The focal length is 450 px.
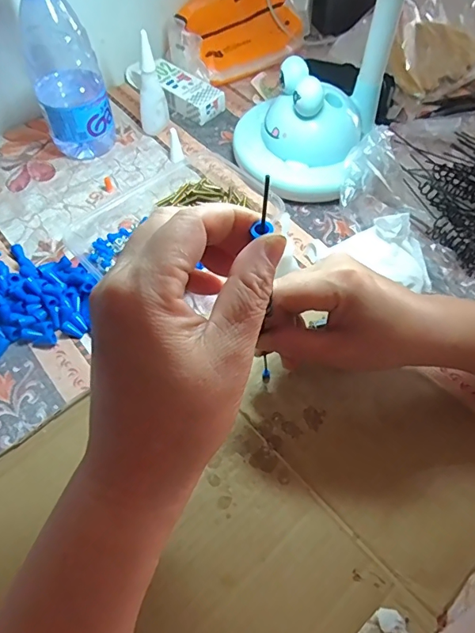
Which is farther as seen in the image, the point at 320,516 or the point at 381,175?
the point at 381,175

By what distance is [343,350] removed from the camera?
0.868ft

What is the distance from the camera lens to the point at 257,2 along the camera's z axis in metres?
0.547

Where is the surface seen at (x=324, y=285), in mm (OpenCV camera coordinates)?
(48, -17, 251)

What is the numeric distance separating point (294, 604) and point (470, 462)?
150 millimetres

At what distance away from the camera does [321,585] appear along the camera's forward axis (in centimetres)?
26.7

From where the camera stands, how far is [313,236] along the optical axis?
16.40 inches

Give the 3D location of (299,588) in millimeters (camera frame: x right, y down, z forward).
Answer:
(36, 159, 266)

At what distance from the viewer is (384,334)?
0.257 meters

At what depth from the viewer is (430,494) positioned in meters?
0.296

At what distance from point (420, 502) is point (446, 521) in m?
0.019

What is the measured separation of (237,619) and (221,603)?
1.2 centimetres

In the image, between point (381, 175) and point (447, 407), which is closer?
point (447, 407)

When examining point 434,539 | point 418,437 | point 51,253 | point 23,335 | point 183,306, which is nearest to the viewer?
point 183,306

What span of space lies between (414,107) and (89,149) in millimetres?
369

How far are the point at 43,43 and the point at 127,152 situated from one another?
0.119 m

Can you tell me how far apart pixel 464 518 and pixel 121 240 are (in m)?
0.337

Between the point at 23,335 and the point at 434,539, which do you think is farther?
the point at 23,335

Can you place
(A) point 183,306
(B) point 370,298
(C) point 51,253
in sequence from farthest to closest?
(C) point 51,253, (B) point 370,298, (A) point 183,306

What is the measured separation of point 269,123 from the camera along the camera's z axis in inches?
16.82

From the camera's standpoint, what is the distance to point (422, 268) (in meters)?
0.371

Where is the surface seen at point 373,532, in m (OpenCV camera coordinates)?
(0.085, 0.136, 0.284)

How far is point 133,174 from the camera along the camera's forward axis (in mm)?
462
